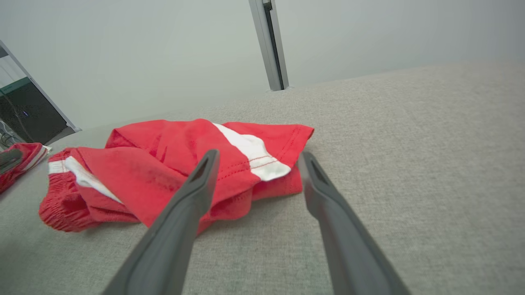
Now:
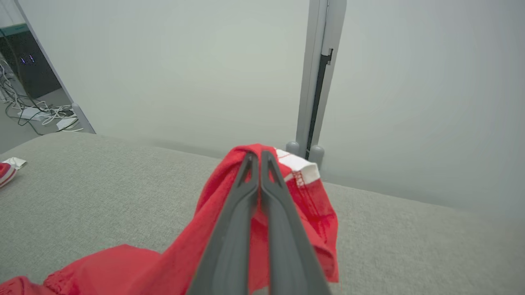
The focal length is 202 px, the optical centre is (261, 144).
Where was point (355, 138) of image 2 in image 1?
[317, 67]
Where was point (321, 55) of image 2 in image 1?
[264, 4]
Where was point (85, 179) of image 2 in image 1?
[104, 137]
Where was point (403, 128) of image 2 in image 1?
[350, 42]
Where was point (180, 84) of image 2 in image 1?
[162, 74]
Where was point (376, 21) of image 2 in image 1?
out of view
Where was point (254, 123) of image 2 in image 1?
[232, 86]
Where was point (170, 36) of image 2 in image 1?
[142, 33]
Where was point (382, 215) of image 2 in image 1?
[330, 83]
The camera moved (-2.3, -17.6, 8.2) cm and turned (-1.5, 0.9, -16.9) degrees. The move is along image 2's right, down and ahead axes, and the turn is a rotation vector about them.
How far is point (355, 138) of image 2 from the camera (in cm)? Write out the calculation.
Match in image 1: (317, 67)
Lens distortion: small
With the camera's turn undone = (317, 67) rotated by (1.5, -0.9, 16.9) degrees = (335, 81)
Disparity in y = 81 − 138 = -57 px
Pixels from centre = 81 − 144 = -63 px
Depth = (focal length × move down − pixels from centre × move ahead) ÷ disparity = (202 × (-17.6) − (-63) × 8.2) ÷ (-57) = (-3555.2 − (-516.6)) ÷ (-57) = -3038.6 ÷ (-57) = 53.3 cm
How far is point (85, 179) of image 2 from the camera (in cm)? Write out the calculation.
Match in image 1: (104, 137)
Lens distortion: small
With the camera's turn undone = (104, 137) rotated by (1.5, -0.9, 16.9) degrees = (108, 85)
Disparity in y = 85 − 179 = -94 px
Pixels from centre = 85 − 144 = -59 px
Depth = (focal length × move down − pixels from centre × move ahead) ÷ disparity = (202 × (-17.6) − (-59) × 8.2) ÷ (-94) = (-3555.2 − (-483.8)) ÷ (-94) = -3071.4 ÷ (-94) = 32.7 cm
